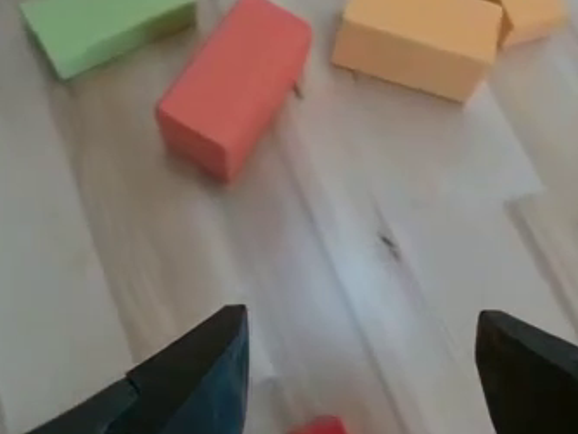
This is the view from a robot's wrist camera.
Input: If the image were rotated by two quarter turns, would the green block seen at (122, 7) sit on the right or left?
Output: right
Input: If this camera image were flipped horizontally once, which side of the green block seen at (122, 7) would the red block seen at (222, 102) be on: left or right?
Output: left
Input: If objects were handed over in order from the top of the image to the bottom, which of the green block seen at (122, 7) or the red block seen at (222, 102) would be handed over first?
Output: the green block
